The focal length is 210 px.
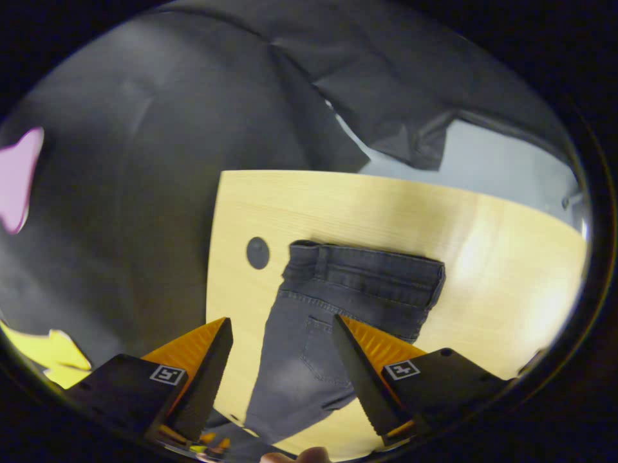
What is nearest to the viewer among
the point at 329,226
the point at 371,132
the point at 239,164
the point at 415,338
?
the point at 415,338

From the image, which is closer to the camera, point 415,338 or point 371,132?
point 415,338

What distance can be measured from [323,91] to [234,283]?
0.702 metres

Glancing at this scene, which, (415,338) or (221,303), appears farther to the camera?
(221,303)

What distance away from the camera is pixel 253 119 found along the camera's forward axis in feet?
1.443

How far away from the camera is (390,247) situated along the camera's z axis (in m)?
0.221

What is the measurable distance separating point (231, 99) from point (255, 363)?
67.4 centimetres

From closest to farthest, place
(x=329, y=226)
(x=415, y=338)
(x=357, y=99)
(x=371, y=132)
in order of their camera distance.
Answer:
(x=415, y=338) → (x=329, y=226) → (x=357, y=99) → (x=371, y=132)

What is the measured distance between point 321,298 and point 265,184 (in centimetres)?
21.8

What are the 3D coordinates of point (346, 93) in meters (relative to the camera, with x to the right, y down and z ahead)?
(0.155, -0.547, 0.568)

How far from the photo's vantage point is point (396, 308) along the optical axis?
0.640 feet

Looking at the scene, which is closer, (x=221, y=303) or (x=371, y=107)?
(x=221, y=303)

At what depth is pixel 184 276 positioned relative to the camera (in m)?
0.407

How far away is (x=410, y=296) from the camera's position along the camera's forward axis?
18.9cm

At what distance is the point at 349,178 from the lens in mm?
252

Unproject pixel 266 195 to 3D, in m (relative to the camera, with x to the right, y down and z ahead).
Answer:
(-0.068, -0.068, 0.326)

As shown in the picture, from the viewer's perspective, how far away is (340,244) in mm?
253

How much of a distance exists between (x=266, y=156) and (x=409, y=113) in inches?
28.40

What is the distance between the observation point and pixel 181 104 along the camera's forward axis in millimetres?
296

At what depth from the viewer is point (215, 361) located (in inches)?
3.31

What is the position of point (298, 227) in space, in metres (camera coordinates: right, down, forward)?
(-0.015, -0.007, 0.290)

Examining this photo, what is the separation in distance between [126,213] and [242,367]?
0.458 metres

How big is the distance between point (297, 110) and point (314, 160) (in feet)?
0.697
